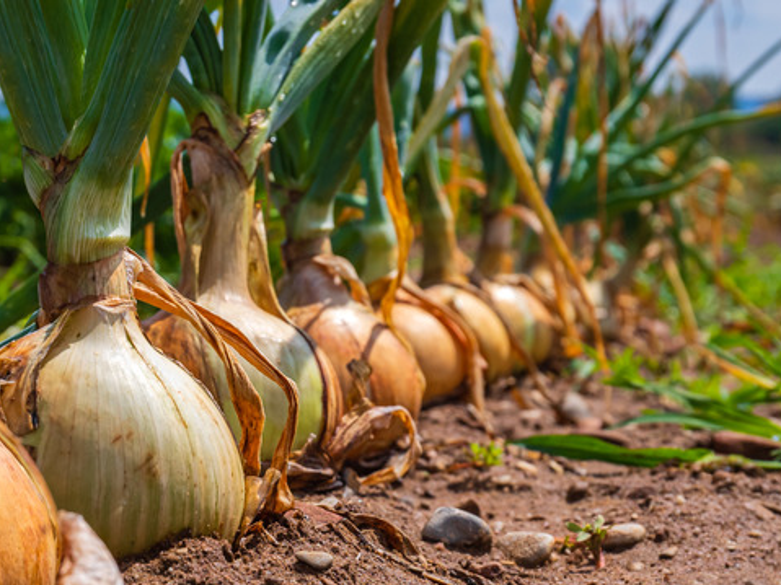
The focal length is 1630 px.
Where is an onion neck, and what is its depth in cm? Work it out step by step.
Position in the image: (217, 222)
Edges: (216, 134), (217, 294)
Size in pixels = √((217 - 216)² + (294 - 134)²) = 160 px
True size ≈ 5.6 cm
Distance from the camera = focal length · true size / size in pixels = 1630 · 5.6 / 160 = 57.0 cm
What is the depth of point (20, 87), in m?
0.459
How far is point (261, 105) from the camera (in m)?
0.572
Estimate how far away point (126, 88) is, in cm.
45.1
